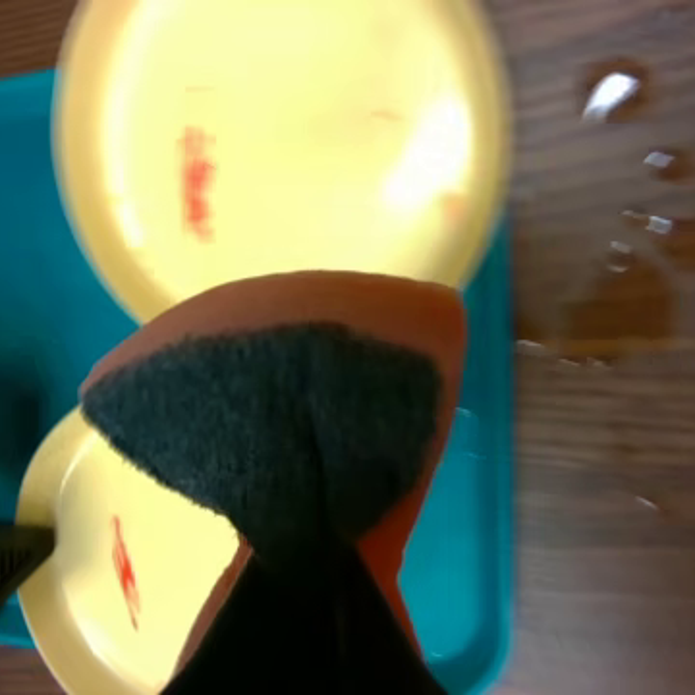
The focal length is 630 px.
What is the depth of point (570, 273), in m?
0.25
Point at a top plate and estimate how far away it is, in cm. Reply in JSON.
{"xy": [284, 134], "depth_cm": 26.0}
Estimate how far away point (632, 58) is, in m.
0.23
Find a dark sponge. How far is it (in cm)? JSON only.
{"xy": [277, 417], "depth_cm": 8.1}
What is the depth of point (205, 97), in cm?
26.4
